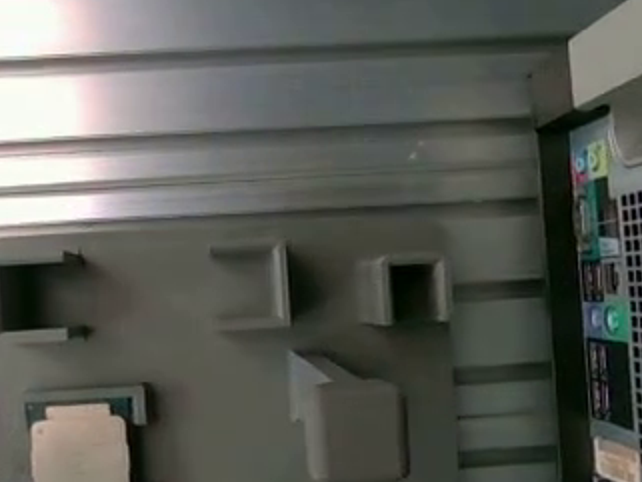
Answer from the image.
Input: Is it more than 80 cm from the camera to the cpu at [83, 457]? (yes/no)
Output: No
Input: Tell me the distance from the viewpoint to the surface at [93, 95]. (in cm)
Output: It's roughly 37.3 cm from the lens.
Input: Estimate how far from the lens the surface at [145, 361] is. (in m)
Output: 0.362 m or so.
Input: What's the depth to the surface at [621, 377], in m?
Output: The surface at [621, 377] sits about 0.347 m away.
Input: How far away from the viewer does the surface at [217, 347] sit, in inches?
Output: Its depth is about 14.4 in.
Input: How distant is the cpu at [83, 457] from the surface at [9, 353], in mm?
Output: It's about 60 mm.
